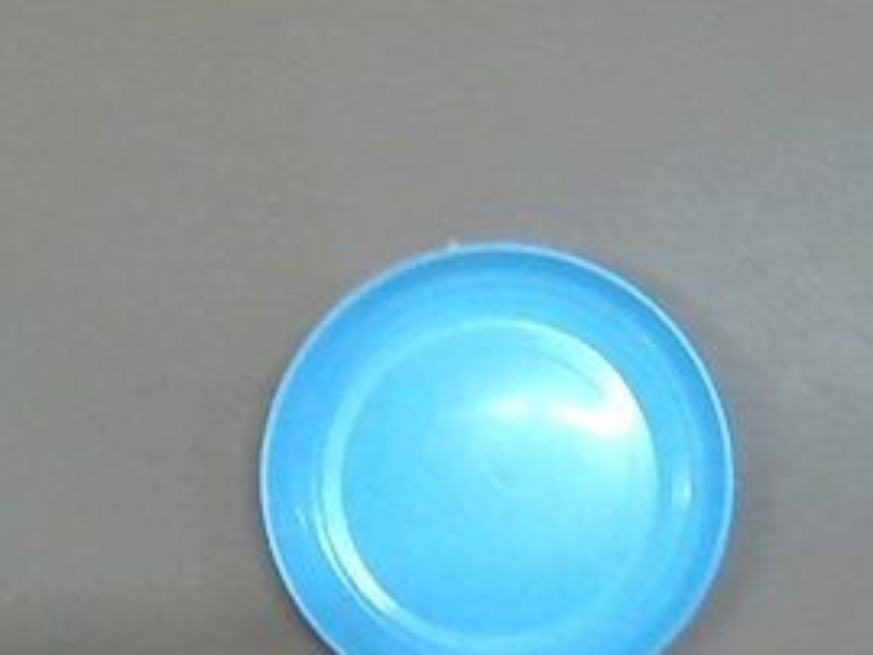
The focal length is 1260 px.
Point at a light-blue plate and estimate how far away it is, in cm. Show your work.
Position in the image: (498, 445)
Opposite edges: (331, 313), (664, 646)
Apparent size = √((664 - 331)² + (646 - 313)²) = 471 px
True size ≈ 19.9 cm
Distance = focal length · true size / apparent size = 1260 · 19.9 / 471 = 53.2 cm
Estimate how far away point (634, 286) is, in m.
0.546
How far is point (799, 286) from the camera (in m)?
0.548
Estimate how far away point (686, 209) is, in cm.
54.5
